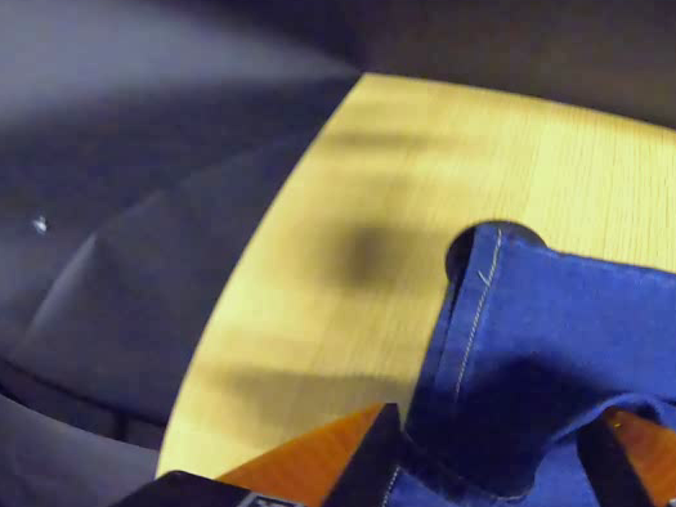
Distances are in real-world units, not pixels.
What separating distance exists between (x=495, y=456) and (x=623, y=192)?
0.569 feet

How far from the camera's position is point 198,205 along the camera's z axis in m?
0.358

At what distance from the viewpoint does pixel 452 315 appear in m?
0.181

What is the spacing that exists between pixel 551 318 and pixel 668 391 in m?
0.071

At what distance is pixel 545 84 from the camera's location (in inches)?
8.11

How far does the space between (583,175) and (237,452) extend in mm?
259

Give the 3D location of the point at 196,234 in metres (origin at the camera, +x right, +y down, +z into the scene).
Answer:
(-0.135, -0.017, 0.371)

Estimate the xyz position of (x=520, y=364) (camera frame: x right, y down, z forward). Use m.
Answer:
(0.076, 0.058, 0.162)

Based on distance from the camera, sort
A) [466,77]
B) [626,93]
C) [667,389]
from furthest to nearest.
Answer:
1. [466,77]
2. [626,93]
3. [667,389]

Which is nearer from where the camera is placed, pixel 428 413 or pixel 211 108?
pixel 428 413

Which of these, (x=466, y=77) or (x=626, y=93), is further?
(x=466, y=77)

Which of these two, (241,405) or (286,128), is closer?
(241,405)

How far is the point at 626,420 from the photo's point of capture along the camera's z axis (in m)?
0.101

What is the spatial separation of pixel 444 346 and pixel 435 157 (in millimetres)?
125

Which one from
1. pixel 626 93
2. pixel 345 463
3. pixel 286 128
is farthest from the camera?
pixel 286 128

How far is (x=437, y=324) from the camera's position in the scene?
0.603 feet

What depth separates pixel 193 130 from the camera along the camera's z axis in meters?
0.307

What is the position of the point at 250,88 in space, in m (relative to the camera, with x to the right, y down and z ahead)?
(-0.075, -0.135, 0.287)

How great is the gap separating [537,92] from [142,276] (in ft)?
1.247

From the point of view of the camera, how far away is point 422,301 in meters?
0.198

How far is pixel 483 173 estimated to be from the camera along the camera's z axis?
21.7cm

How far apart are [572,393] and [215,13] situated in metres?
0.321

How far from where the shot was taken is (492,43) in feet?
0.618
